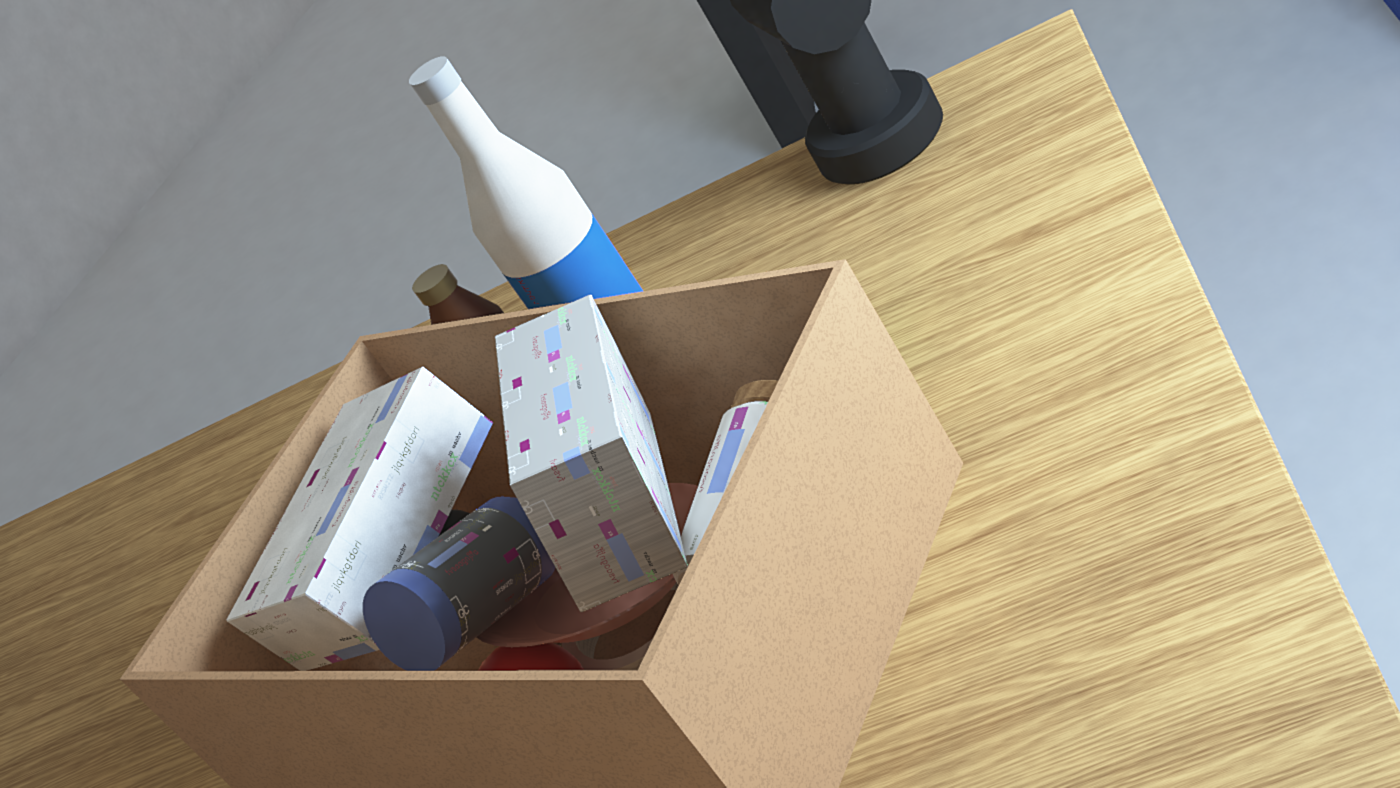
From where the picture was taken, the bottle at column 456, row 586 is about one hundred five centimetres away.
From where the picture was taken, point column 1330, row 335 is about two hundred twenty centimetres away.
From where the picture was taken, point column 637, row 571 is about one hundred centimetres away.
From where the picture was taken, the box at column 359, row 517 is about one hundred ten centimetres away.
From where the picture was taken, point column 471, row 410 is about one hundred seventeen centimetres away.
